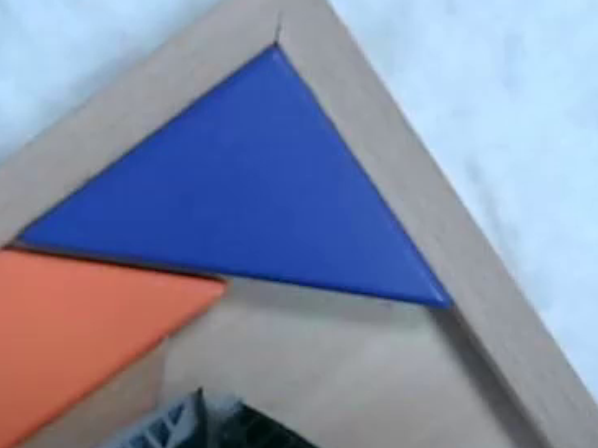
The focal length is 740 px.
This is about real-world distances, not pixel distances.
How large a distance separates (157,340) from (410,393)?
0.041 m

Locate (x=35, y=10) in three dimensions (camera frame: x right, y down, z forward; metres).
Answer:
(-0.037, -0.030, 0.104)

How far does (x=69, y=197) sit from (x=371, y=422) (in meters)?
0.058

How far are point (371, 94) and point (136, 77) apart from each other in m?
0.033

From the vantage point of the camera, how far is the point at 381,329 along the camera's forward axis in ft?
0.377

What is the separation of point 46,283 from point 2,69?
0.102 feet

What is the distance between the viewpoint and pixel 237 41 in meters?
0.103

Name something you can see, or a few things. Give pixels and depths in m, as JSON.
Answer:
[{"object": "blue triangle", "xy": [247, 188], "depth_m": 0.105}, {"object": "wooden tray", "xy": [505, 336], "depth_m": 0.116}]

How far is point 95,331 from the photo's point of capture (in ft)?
0.346

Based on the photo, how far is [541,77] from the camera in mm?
112

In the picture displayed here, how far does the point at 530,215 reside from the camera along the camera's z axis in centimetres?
11.4

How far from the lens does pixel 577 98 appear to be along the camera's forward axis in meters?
0.112

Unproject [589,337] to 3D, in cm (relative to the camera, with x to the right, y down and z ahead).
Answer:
(4.4, 1.8, 11.8)

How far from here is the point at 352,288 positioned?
0.359 feet

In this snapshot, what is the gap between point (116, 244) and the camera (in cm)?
10.3
